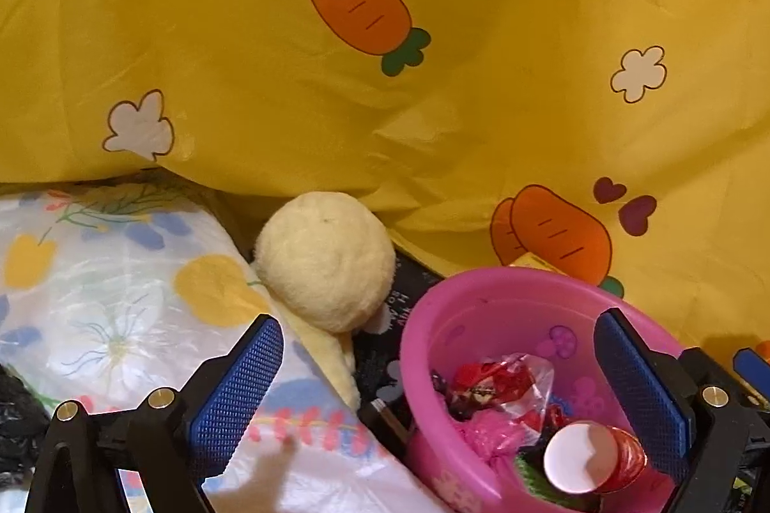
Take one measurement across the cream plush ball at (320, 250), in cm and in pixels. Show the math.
Real size ≈ 13.4 cm
Opposite edges: (278, 210), (378, 306)
Apparent size = √((378 − 278)² + (306 − 210)²) = 139 px
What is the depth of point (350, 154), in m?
0.47
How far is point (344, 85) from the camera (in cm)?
41.7
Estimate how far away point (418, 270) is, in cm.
50.8
